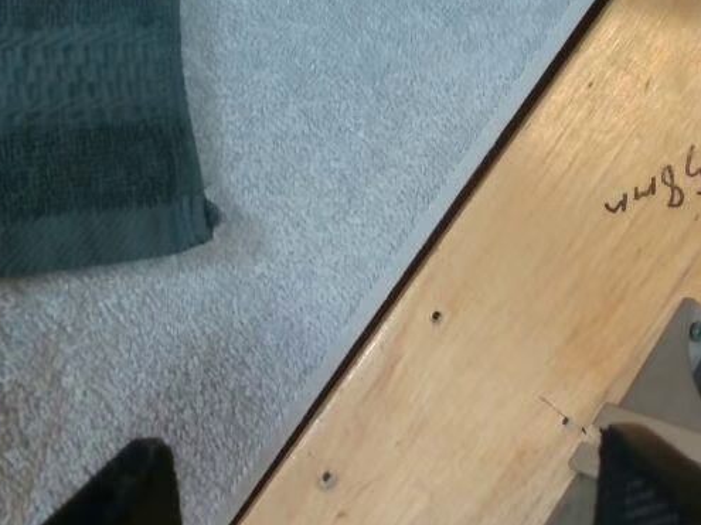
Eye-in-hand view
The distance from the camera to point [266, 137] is 27.9 cm.
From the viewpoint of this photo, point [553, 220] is 32.3 cm away.
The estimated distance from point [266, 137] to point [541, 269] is 11.7 cm.
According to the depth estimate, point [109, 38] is 26.0 cm from the camera.
